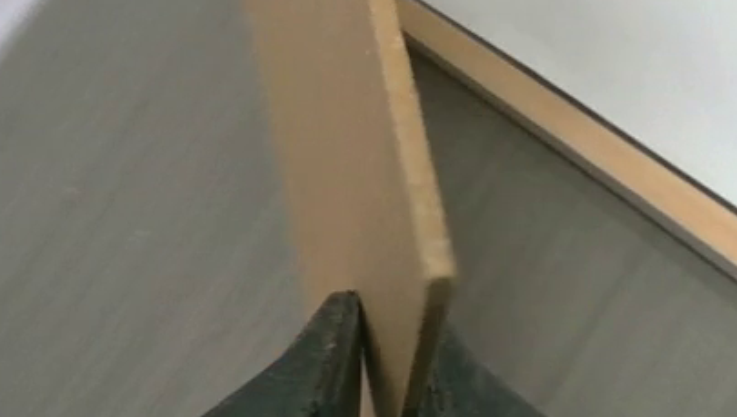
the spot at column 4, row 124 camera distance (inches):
21.9
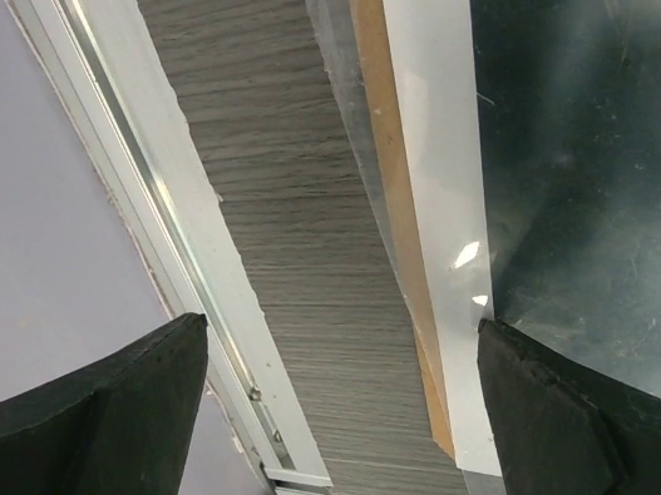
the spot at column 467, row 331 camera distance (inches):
6.0
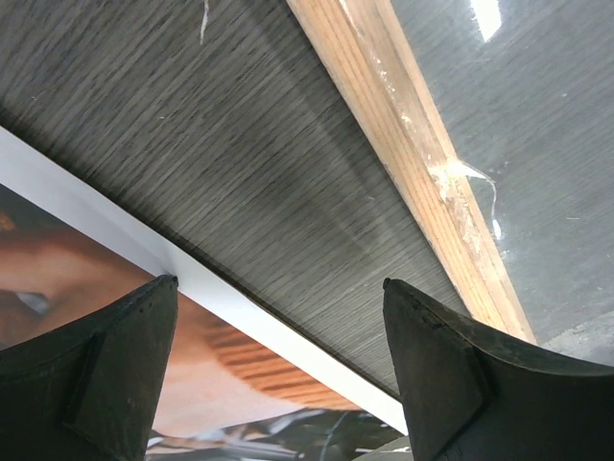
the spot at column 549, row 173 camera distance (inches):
5.7
